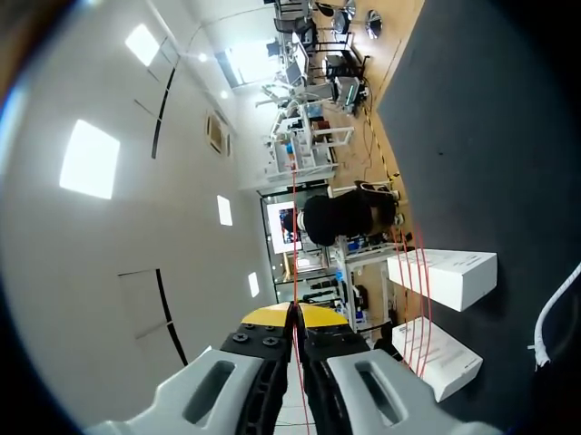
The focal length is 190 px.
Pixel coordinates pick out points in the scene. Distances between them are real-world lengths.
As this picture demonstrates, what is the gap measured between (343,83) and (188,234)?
2.817 meters

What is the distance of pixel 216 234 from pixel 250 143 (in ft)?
9.211

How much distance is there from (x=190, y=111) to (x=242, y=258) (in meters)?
3.370

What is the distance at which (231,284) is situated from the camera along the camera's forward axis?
3424 mm

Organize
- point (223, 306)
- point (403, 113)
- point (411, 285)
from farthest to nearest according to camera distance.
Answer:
point (223, 306) > point (403, 113) > point (411, 285)

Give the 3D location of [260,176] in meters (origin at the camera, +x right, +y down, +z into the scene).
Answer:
(-0.885, -1.177, 4.796)

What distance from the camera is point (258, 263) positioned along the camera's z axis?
5.514 meters

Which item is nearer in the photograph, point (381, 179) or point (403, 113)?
point (403, 113)

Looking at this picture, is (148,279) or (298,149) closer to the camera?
(148,279)

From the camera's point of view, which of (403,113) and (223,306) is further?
(223,306)

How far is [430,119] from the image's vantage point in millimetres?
297

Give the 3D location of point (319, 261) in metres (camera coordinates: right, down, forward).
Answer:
(0.740, 1.235, 5.842)

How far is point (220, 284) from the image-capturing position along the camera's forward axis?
2.992m

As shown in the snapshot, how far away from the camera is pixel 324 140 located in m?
4.364

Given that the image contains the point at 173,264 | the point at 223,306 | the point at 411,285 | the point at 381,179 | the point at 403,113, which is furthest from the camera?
the point at 223,306

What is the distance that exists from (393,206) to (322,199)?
0.630 m

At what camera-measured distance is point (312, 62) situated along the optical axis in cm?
337.0

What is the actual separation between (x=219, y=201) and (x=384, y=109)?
11.518 feet

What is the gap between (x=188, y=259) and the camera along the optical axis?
7.331ft

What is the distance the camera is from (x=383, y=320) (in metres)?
2.735

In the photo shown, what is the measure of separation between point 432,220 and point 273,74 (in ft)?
20.363

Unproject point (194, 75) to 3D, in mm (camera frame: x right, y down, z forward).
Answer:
(-1895, -2758, 2434)

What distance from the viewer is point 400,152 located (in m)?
0.467
